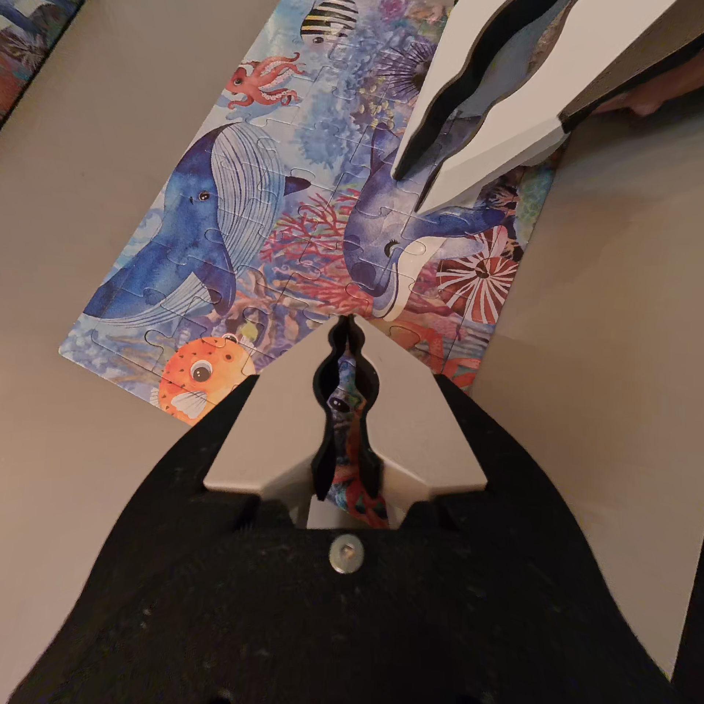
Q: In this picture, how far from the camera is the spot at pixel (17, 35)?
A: 8.4 inches
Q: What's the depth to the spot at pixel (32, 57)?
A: 8.8 inches
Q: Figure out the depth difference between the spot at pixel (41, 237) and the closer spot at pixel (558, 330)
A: 2.0 inches
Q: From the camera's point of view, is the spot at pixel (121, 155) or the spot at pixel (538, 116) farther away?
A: The spot at pixel (121, 155)
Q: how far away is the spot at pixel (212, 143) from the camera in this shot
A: 7.5 inches
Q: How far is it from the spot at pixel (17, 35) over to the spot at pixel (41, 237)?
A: 6.4 inches
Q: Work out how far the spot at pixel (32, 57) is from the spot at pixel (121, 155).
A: 5.0 inches
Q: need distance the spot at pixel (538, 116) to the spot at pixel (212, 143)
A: 7.3 inches
